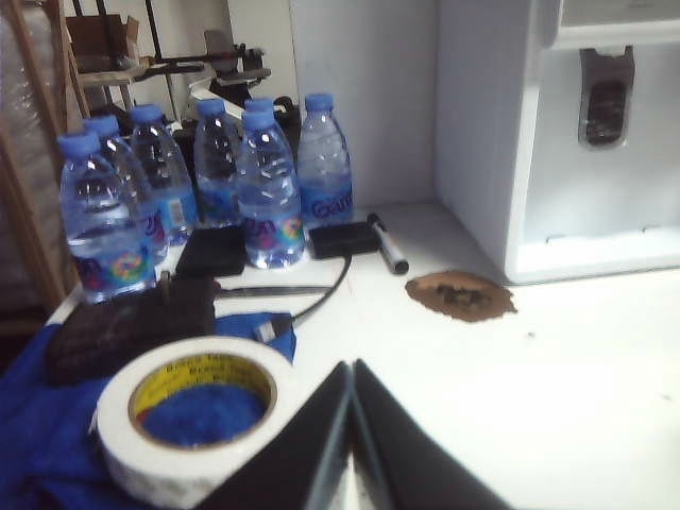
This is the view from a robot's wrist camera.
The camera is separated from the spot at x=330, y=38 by 0.59 m.
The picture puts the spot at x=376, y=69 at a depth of 0.62 m.
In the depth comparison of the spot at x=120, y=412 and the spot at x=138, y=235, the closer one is the spot at x=120, y=412.
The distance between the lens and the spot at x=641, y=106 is 0.44 m.
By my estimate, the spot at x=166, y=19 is 3.64 m from the camera.
